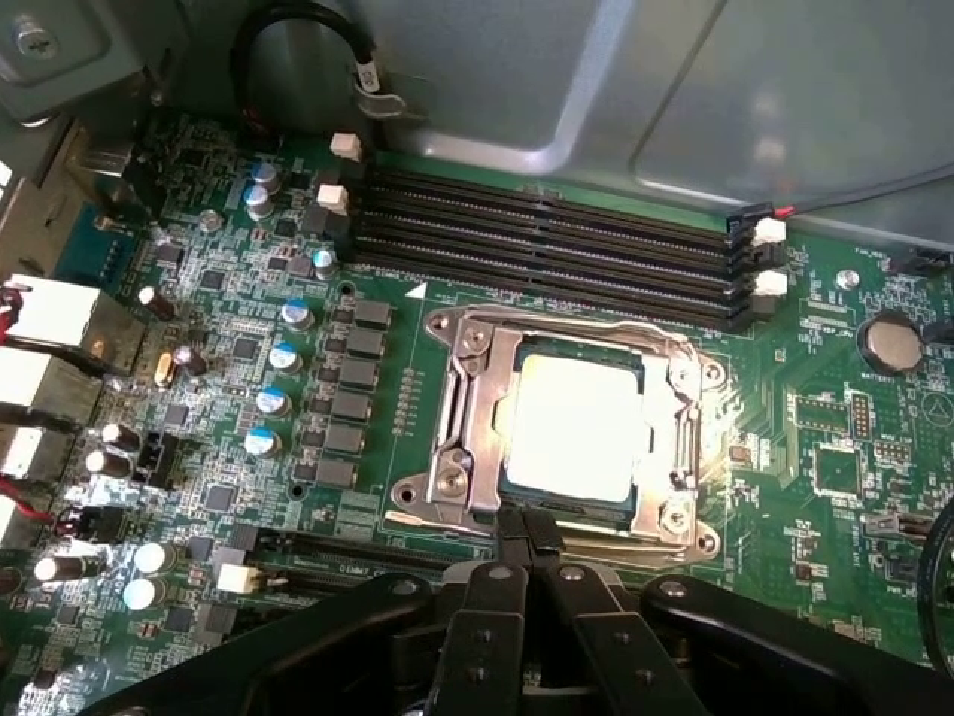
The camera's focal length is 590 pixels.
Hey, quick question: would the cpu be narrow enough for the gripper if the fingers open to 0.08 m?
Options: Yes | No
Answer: Yes
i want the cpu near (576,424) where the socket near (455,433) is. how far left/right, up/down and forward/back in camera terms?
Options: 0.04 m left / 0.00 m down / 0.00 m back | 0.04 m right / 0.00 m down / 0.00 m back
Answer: 0.04 m left / 0.00 m down / 0.00 m back
